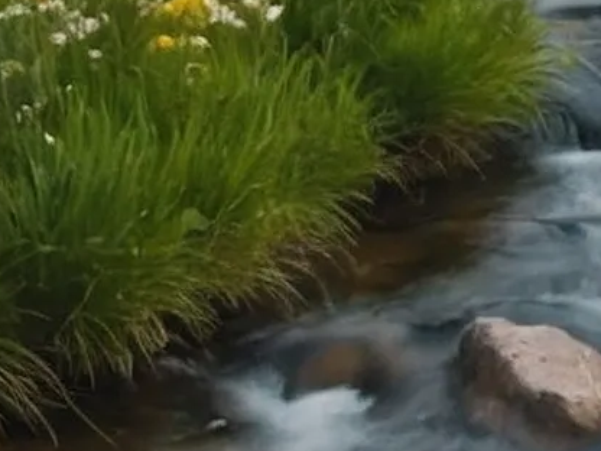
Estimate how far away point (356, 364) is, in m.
5.277
